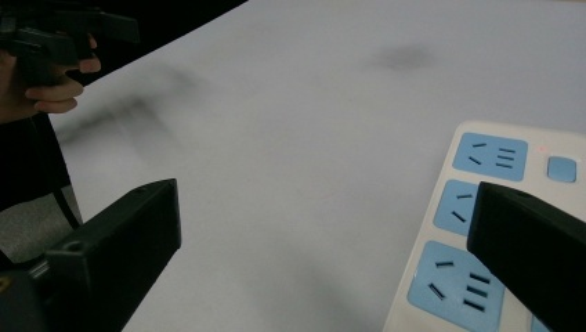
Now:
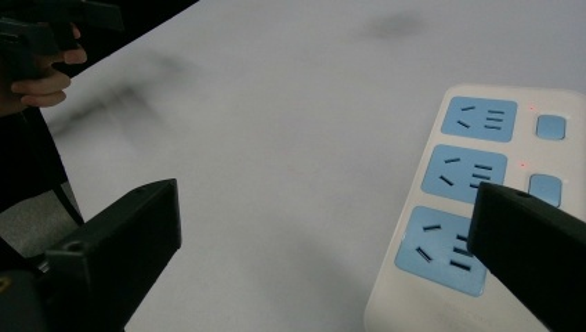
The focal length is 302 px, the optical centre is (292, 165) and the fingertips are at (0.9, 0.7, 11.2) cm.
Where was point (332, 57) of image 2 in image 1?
[342, 83]
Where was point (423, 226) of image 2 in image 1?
[436, 261]
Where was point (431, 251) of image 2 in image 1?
[444, 288]
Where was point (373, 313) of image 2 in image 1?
out of view
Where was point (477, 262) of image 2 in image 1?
[491, 302]
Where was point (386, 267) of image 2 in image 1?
[398, 302]
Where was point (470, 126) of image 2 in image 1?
[482, 163]
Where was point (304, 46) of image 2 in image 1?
[315, 70]
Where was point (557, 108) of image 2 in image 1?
[567, 151]
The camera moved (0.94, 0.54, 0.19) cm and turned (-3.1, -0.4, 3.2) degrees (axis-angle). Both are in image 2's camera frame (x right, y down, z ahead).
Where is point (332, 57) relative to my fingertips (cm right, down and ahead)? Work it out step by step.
Match in image 1: (342, 83)
Lens distortion: small
Without the rotation = (342, 83) rotated by (3.1, 0.4, -3.2) degrees = (340, 62)
Shift in x = 340 − 332 = 8 px, too small to triangulate
Depth by eye ≈ 30.6 cm
Right of the camera = (x − centre x) × depth / focal length = (332 − 292) × 30.6 / 302 = 4.1 cm
Down from the camera = (y − centre y) × depth / focal length = (57 − 165) × 30.6 / 302 = -10.9 cm
From the fingertips = (right, down, depth) − fingertips = (4.1, -10.9, 30.6) − (0.9, 0.7, 11.2) = (3.2, -11.6, 19.4) cm
Is that point where the fingertips would close? no
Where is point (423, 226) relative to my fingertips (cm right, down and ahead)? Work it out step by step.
Match in image 1: (436, 261)
Lens distortion: small
Without the rotation = (436, 261) rotated by (3.1, 0.4, -3.2) degrees = (441, 236)
Shift in x = 441 − 423 = 18 px
Pixels from centre = 441 − 292 = 149 px
Depth = (focal length × move right − pixels from centre × move ahead) / shift = (302 × 0.94 − 149 × 0.19) / 18 = (283.88 − 28.31) / 18 = 255.57 / 18 = 14.2 cm
Right of the camera = (x − centre x) × depth / focal length = (423 − 292) × 14.2 / 302 = 6.2 cm
Down from the camera = (y − centre y) × depth / focal length = (226 − 165) × 14.2 / 302 = 2.9 cm
From the fingertips = (right, down, depth) − fingertips = (6.2, 2.9, 14.2) − (0.9, 0.7, 11.2) = (5.3, 2.2, 3.0) cm
Is that point where the fingertips would close? no
